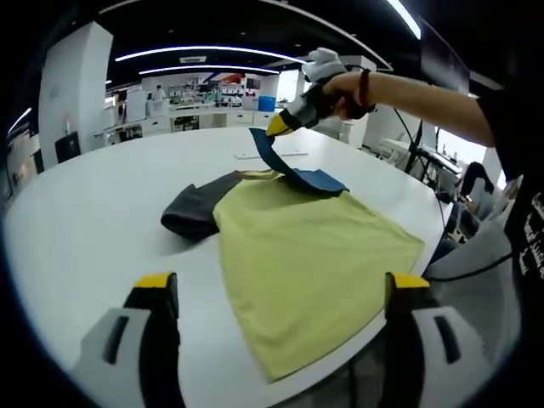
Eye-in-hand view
The distance between the camera and the garment @ (314, 263) comes out to 24.7 cm.
Of the pair the surface at (129, 177) and the surface at (133, 229), the one farther out is the surface at (129, 177).
The distance from the camera to the surface at (383, 206) is 42.3 cm.
The z-distance from the camera to the surface at (267, 89) is 628.2 cm.
